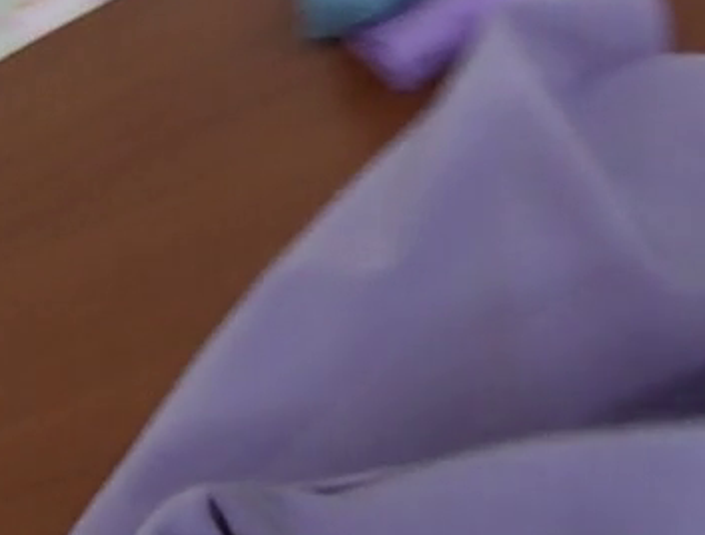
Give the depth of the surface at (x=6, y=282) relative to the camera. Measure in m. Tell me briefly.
That's 0.407m.

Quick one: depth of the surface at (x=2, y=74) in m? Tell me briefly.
Looks like 0.524m.

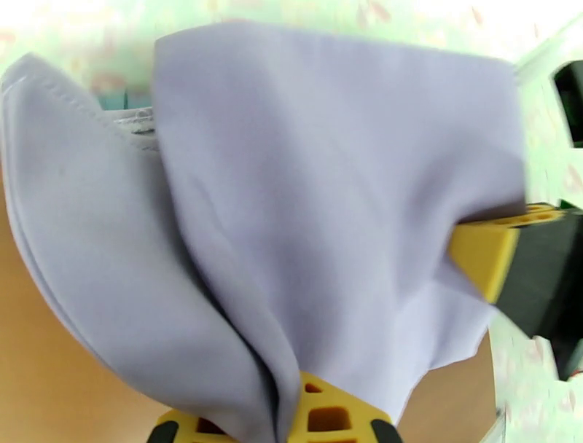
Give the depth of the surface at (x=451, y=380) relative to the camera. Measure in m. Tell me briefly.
That's 0.414m.

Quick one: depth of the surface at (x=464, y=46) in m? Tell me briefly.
Looks like 0.374m.

